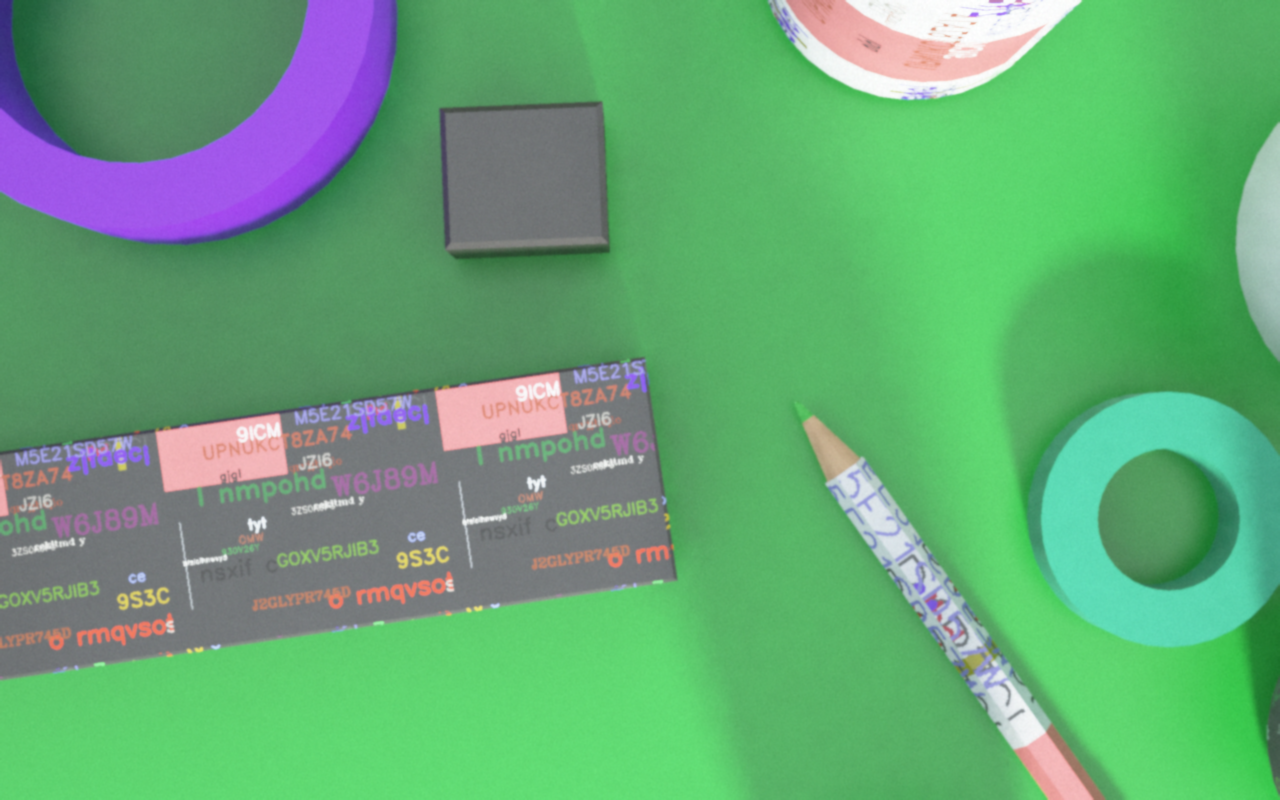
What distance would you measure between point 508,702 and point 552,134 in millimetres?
133

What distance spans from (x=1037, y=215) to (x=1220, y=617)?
0.10 meters

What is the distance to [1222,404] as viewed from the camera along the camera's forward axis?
521mm

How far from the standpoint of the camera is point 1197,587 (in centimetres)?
52.1

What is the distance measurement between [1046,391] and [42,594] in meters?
0.23

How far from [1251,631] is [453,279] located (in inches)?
7.98

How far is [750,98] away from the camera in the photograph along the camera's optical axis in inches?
21.26

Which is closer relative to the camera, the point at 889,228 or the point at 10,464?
the point at 10,464

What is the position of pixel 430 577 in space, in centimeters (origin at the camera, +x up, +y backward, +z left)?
(-3.8, -50.1, 4.5)

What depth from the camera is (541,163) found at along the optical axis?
506 millimetres

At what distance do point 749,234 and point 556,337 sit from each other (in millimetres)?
51

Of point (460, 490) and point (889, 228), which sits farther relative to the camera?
point (889, 228)

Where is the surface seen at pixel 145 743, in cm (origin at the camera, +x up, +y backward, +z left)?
(-8.0, -53.9, 11.5)

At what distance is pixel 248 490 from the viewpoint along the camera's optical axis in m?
0.50

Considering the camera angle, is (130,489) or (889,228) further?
(889,228)

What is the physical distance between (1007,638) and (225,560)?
0.18m

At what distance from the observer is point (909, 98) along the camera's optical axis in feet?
1.75

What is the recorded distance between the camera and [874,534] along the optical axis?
0.53m

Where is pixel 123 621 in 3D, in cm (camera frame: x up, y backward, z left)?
(-4.8, -50.1, 11.1)

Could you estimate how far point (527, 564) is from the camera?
501mm

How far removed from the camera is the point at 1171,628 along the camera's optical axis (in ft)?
1.71
